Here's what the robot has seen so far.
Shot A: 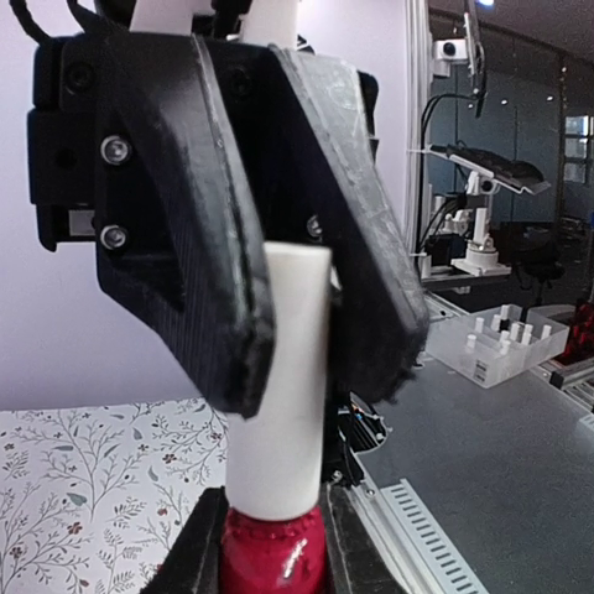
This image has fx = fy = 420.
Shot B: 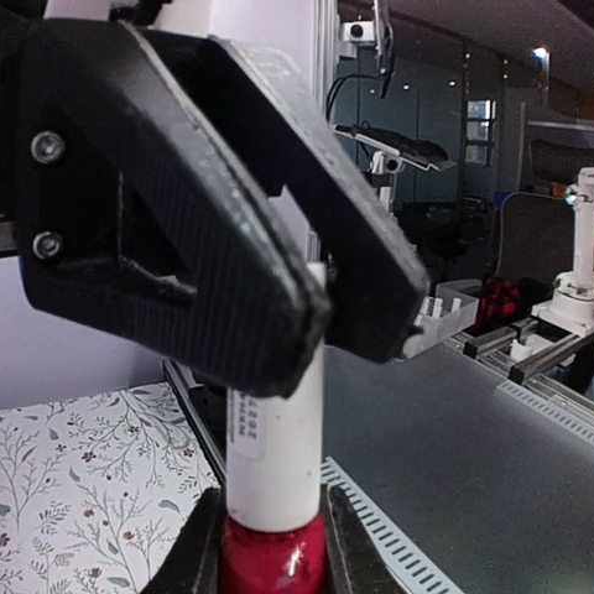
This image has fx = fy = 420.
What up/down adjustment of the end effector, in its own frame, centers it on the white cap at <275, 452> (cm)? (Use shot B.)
Shift 3.9 centimeters up to line up.
